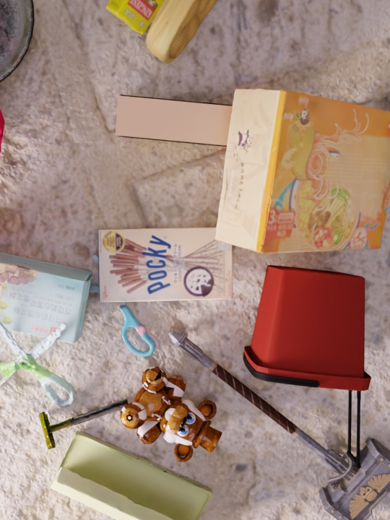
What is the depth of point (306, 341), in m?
0.643
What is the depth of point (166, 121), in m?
0.667
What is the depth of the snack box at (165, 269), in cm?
74.3
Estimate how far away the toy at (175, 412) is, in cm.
76.6
